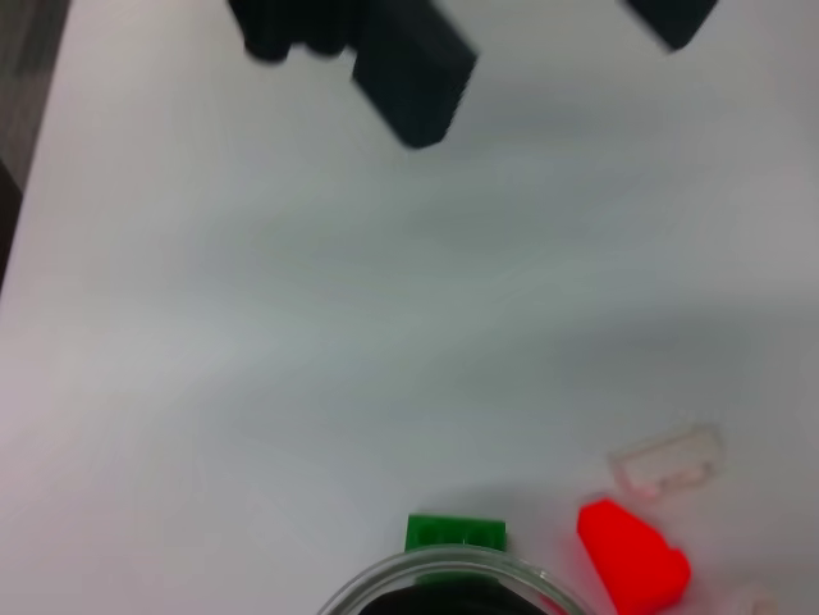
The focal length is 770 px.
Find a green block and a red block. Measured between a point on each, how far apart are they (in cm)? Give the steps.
Green block: at (454, 531), depth ~ 24.3 cm
Red block: at (634, 564), depth ~ 22.9 cm
Gap across the image ~ 5.2 cm
Depth gap = 24.3 - 22.9 = 1.4 cm
Total distance = sqrt(gap across the image**2 + depth gap**2) = sqrt(5.2**2 + 1.4**2) = 5.4 cm
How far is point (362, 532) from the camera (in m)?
0.26
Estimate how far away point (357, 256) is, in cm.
32.9
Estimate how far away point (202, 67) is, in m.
0.42
